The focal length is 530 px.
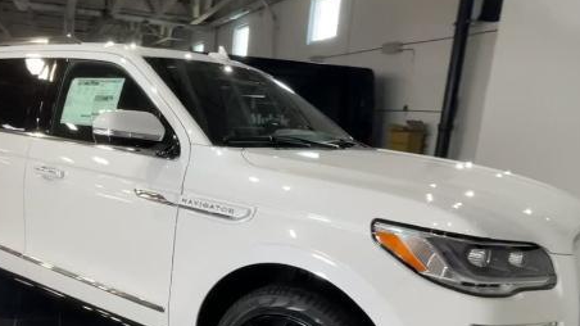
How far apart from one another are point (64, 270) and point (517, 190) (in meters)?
2.19

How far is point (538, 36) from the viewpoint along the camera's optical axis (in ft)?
20.8

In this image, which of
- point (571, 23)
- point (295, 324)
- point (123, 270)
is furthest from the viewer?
point (571, 23)

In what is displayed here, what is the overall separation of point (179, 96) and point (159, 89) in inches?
4.2

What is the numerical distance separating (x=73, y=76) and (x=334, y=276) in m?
1.93

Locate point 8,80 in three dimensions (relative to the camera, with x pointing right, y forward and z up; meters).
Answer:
(-1.78, 3.21, 0.52)

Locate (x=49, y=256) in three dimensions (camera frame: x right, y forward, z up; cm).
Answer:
(-134, 274, -51)

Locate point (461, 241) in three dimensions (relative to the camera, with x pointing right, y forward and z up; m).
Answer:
(0.53, 1.79, -0.26)

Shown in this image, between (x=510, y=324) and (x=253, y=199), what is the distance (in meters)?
0.97

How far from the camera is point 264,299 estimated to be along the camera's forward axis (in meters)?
2.05

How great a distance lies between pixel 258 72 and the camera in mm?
3326

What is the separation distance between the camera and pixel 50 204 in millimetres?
2721

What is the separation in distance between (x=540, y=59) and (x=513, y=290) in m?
5.10

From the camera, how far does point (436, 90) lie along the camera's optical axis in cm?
875

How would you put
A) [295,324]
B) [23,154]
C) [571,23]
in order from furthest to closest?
[571,23], [23,154], [295,324]

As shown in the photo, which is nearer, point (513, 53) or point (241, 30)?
point (513, 53)

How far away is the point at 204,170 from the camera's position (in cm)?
223

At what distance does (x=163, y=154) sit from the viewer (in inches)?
92.7

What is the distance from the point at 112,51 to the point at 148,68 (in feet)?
0.99

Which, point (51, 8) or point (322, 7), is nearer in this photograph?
point (322, 7)

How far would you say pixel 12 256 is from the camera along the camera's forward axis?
295 cm

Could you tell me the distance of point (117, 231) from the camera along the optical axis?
246cm

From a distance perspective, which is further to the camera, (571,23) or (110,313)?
(571,23)
